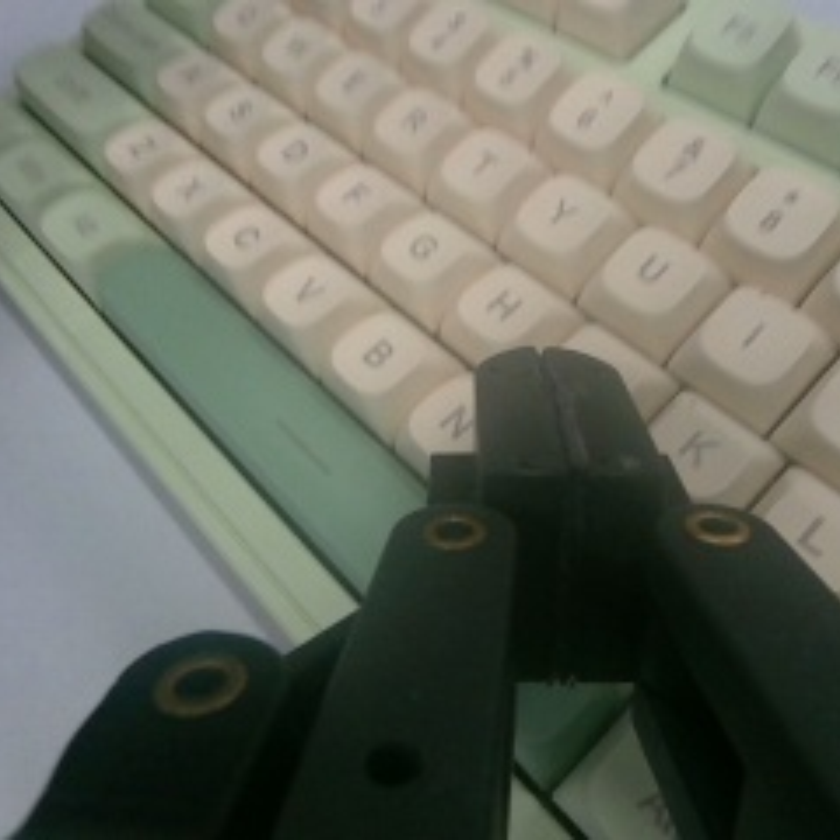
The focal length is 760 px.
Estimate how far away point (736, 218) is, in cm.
11.5
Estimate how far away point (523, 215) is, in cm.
12.6
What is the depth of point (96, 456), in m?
0.153
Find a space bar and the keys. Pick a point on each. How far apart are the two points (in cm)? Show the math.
Space bar: pixel (218, 351), depth ~ 12.7 cm
Keys: pixel (796, 264), depth ~ 11.1 cm
Offset in the image plane ~ 9.1 cm
Depth offset = 12.7 - 11.1 = 1.6 cm
Total distance = sqrt(offset in the image plane**2 + depth offset**2) = sqrt(9.1**2 + 1.6**2) = 9.2 cm
